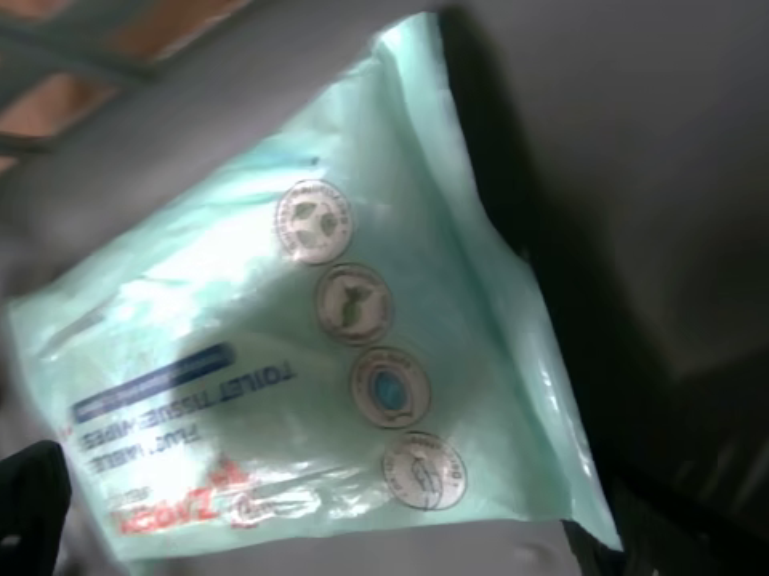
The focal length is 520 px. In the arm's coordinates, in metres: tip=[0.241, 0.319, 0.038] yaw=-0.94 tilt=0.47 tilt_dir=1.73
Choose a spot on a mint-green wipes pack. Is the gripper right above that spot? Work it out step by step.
Mint-green wipes pack: at (292, 367)
Where the gripper would land: (321, 454)
Gap right in the image ≈ -0.008 m
Gap up in the image ≈ 0.017 m
Image right, in the arm's axes = (cos(yaw), sin(yaw)) = (cos(-0.94), sin(-0.94)) = (0.590, -0.808)
Image up, in the arm's axes = (-sin(yaw), cos(yaw)) = (0.808, 0.590)
Move = gap right * image right + gap up * image up = -0.008 * (0.590, -0.808) + 0.017 * (0.808, 0.590) = (0.009, 0.016) m
Target = tip + move = (0.241, 0.319) + (0.009, 0.016) = (0.250, 0.335) m
Distance to move = sqrt(0.009^2 + 0.016^2) = 0.018 m
Lined up (within 0.02 m)? 0.018 < 0.02, so yes
